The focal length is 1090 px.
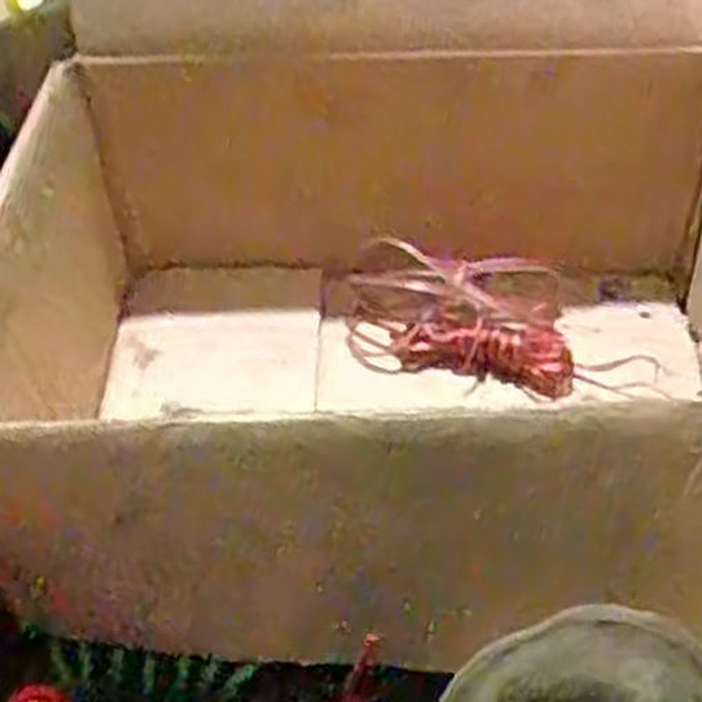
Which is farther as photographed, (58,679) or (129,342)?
(129,342)

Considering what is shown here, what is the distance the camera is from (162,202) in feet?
3.06

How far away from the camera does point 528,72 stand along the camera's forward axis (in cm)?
82.6

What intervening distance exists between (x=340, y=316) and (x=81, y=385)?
0.21 metres

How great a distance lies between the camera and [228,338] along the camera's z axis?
2.961 feet

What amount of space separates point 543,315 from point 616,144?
15.6 cm

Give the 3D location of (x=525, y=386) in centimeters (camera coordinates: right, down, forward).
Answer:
(13.5, 2.8, 83.8)

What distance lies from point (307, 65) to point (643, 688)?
0.54 meters

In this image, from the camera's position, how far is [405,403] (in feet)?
2.79

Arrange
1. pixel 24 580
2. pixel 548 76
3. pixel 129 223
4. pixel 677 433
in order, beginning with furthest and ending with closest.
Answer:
pixel 129 223
pixel 548 76
pixel 24 580
pixel 677 433

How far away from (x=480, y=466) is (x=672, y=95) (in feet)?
1.29

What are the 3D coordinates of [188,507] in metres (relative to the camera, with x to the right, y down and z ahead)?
(-0.088, 0.085, 0.593)

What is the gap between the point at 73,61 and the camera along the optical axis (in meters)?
0.81

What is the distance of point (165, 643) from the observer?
631 millimetres

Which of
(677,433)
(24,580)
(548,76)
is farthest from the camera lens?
(548,76)

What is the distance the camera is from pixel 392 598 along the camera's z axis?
24.31 inches

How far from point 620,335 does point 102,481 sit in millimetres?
439

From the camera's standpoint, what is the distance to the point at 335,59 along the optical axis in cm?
86.1

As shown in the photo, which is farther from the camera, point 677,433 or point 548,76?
point 548,76

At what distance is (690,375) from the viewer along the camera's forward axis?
812 millimetres

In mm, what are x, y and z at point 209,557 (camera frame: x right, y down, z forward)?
(-79, 115, 607)

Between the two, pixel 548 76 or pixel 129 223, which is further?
pixel 129 223

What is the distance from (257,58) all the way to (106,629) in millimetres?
480
